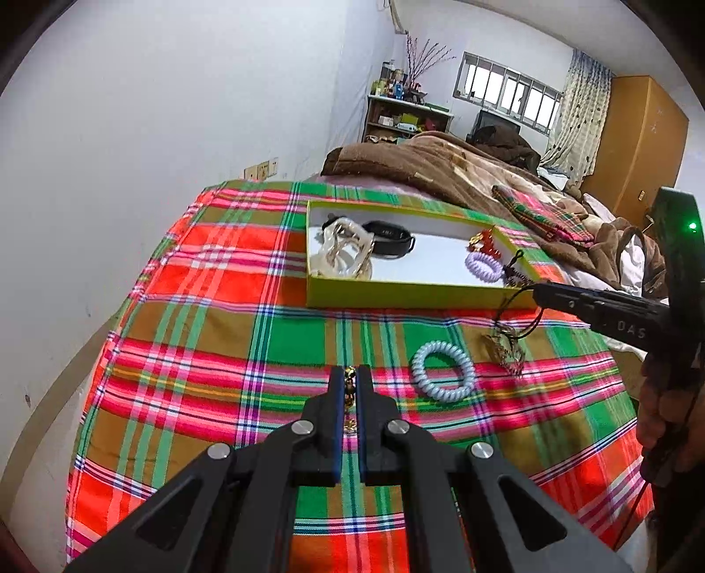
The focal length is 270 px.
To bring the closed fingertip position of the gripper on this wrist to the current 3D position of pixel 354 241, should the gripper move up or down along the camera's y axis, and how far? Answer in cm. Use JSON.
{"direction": "up", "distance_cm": 9.3}

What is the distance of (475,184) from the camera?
28.68 inches

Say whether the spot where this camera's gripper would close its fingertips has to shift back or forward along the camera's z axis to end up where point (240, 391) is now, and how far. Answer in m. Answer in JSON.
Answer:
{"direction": "forward", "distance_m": 0.036}

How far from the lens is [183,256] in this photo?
0.25m

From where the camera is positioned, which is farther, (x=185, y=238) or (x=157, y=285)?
(x=185, y=238)

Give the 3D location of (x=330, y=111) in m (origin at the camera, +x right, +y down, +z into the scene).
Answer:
(-0.116, -1.239, 1.434)

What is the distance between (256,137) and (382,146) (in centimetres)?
72.5

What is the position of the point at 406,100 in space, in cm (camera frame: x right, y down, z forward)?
(50.2, -174.7, 182.0)

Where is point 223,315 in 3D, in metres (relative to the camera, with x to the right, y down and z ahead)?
(-0.103, 0.010, 0.208)

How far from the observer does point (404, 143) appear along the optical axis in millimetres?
988

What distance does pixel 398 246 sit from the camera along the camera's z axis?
0.960ft

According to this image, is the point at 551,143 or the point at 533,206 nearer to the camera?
the point at 533,206

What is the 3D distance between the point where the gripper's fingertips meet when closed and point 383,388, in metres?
0.07

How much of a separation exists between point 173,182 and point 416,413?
97.2 cm

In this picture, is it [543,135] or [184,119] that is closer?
[184,119]

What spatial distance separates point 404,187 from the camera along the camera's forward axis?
51.4 centimetres

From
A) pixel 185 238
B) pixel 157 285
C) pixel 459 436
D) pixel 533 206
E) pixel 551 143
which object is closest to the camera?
pixel 459 436

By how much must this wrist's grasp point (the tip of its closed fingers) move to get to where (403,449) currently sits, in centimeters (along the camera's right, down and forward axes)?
(1.6, 0.5, -6.4)

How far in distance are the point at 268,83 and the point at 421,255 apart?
3.762ft

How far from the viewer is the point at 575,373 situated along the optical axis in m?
0.21

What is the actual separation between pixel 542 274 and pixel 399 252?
0.835ft

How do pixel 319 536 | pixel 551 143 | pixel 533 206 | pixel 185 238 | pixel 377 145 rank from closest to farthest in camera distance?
1. pixel 319 536
2. pixel 185 238
3. pixel 377 145
4. pixel 533 206
5. pixel 551 143

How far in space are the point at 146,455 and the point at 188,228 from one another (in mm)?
270

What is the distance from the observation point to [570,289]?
0.500 ft

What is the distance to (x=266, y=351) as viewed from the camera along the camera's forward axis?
0.637 feet

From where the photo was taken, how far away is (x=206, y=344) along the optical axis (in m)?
0.19

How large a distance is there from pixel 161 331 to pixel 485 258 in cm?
37.5
